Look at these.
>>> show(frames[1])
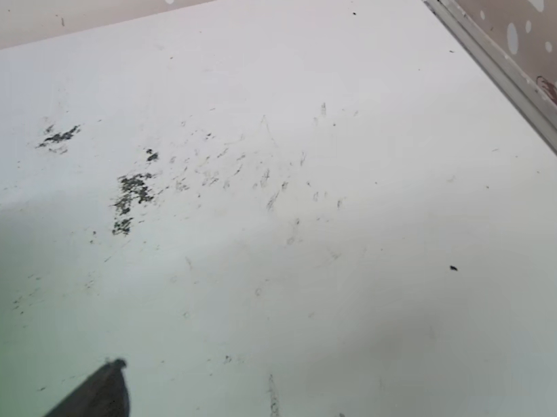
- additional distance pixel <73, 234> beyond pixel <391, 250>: 4.8 centimetres
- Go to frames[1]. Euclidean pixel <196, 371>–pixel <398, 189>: 15.3 centimetres
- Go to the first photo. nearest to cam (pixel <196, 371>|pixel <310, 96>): pixel <196, 371>
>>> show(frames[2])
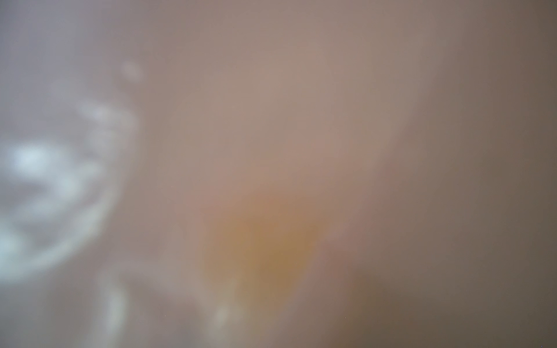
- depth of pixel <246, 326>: 8.7 centimetres
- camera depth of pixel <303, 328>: 8.2 centimetres
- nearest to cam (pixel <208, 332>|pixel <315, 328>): pixel <315, 328>
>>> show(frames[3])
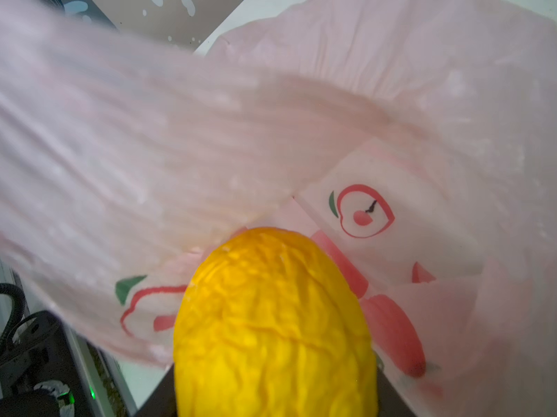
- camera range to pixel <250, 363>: 5.5 centimetres
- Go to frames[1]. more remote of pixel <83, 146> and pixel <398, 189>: pixel <83, 146>
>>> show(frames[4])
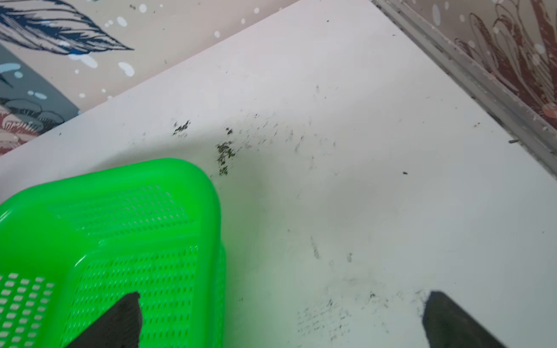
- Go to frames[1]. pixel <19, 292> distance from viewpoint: 30.5 centimetres
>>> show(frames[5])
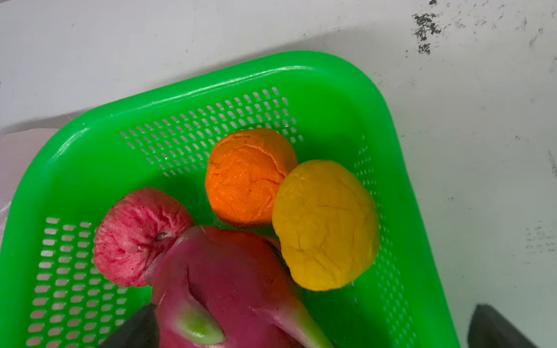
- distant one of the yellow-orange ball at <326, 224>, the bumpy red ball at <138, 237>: the bumpy red ball
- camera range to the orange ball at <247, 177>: 23.4 centimetres
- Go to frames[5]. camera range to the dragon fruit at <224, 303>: 20.1 centimetres
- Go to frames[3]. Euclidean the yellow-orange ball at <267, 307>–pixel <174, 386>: 3.1 centimetres
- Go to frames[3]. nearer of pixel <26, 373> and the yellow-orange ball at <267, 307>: the yellow-orange ball at <267, 307>
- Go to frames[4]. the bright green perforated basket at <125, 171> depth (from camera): 27.4 centimetres
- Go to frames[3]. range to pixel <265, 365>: 5.5 centimetres
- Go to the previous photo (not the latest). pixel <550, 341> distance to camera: 21.3 centimetres
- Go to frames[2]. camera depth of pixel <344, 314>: 7.5 centimetres
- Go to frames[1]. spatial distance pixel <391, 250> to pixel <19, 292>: 21.8 centimetres
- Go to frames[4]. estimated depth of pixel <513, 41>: 29.8 centimetres
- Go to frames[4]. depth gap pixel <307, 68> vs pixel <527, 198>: 14.3 centimetres
